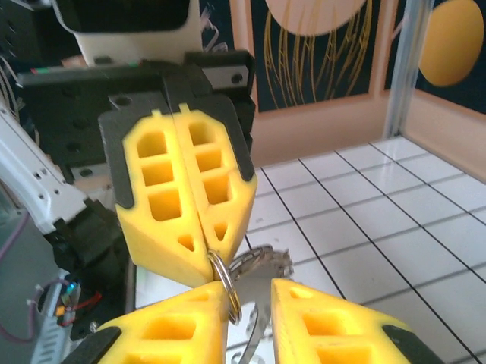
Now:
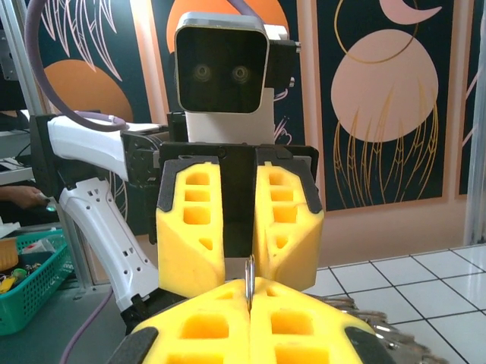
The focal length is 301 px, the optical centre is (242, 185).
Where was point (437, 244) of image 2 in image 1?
[360, 139]
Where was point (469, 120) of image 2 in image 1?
[401, 9]
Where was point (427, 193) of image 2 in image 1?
[355, 90]
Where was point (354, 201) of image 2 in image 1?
[285, 100]
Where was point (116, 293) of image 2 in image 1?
[33, 216]
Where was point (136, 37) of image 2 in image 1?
out of view
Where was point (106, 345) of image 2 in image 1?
[43, 265]
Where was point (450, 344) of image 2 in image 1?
[358, 225]
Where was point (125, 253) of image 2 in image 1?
[37, 176]
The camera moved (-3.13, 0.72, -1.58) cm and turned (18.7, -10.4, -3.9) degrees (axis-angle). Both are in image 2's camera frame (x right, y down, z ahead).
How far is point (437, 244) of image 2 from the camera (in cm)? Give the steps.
Match in image 1: (360, 139)
Lens distortion: small
Without the rotation = (360, 139) rotated by (-18.7, 10.4, 3.9) degrees = (430, 250)
Shift in x = 430 − 437 = -7 px, too small to triangulate
Estimated depth ≈ 79.5 cm
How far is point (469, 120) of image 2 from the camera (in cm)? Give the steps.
Match in image 1: (401, 9)
Lens distortion: small
Without the rotation = (401, 9) rotated by (-18.7, 10.4, 3.9) degrees = (462, 123)
Shift in x = 462 − 469 = -7 px, too small to triangulate
Estimated depth ≈ 72.6 cm
